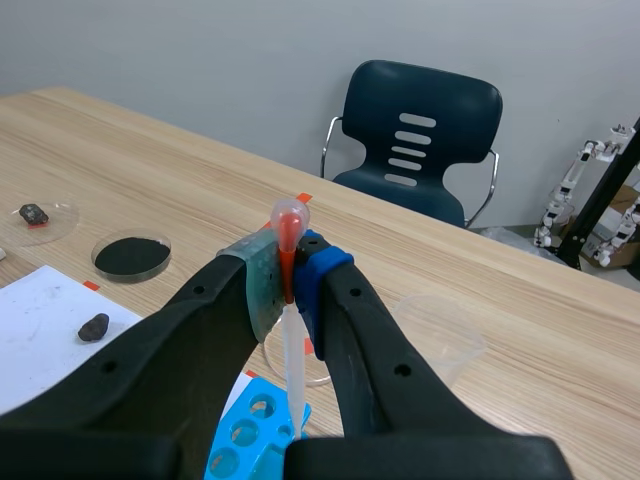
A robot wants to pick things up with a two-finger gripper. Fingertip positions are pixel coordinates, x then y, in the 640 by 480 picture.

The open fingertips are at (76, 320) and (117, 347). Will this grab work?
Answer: Yes

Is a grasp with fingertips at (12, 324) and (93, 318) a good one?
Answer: No

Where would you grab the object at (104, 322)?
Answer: [[88, 318], [107, 348]]

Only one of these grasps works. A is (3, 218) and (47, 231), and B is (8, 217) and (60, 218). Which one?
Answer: B

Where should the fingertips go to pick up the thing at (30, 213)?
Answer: [[11, 213], [57, 224]]

